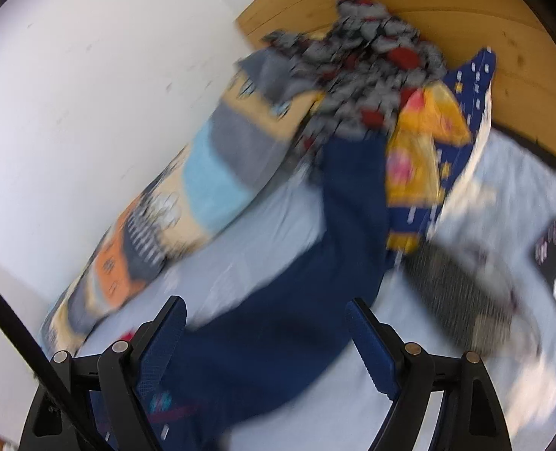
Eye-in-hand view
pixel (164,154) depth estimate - 0.945 meters.
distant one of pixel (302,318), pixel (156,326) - Pixel (302,318).
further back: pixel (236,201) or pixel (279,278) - Pixel (236,201).
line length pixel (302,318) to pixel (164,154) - 0.979 meters.
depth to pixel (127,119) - 0.790 meters.
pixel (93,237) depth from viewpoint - 0.954 meters.
